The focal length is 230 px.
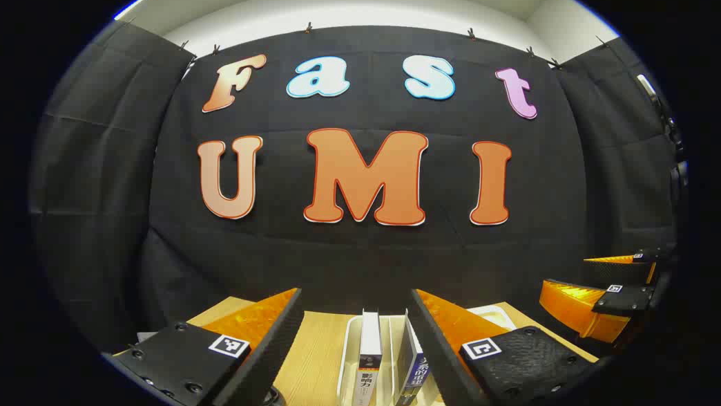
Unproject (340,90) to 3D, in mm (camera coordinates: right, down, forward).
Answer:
(-65, -431, 662)

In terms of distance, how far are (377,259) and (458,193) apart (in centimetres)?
36.1

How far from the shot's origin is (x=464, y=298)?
0.699m

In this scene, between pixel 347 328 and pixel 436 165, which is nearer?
pixel 347 328

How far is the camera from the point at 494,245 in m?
0.682

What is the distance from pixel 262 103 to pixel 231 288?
0.804 metres

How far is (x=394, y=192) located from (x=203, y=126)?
0.791 m

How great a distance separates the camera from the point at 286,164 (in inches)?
26.17

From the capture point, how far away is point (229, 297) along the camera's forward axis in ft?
2.307

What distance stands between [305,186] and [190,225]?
0.528 metres

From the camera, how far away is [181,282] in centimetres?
67.7

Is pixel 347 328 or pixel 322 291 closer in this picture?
pixel 347 328

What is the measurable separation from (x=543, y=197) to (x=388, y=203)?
0.652 metres

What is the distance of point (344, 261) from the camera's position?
695 millimetres

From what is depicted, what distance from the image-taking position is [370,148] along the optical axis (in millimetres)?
664

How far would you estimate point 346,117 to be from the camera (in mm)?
664

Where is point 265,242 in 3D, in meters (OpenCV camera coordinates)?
(-0.322, 0.153, 0.693)

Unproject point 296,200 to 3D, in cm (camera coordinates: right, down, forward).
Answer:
(-20.0, -0.9, 67.3)

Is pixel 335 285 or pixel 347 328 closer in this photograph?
pixel 347 328

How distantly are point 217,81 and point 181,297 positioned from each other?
43.31 inches

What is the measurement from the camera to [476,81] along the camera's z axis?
0.648 metres
